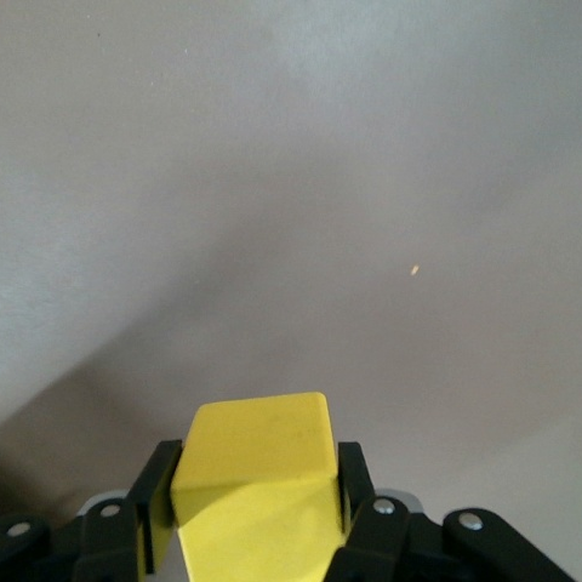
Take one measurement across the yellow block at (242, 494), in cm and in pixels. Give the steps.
True size ≈ 4.9 cm
Edge pixels: (170, 502), (337, 484)
Size in the image = √((337 − 170)² + (502 − 484)²) = 168 px
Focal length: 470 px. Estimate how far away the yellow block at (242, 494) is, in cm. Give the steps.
Depth = focal length × true size / size in the image = 470 × 4.9 / 168 = 13.7 cm
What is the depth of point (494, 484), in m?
0.445
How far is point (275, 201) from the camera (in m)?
0.346
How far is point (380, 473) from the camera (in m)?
0.437
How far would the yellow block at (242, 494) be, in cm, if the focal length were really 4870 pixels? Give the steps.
Depth = focal length × true size / size in the image = 4870 × 4.9 / 168 = 142.0 cm
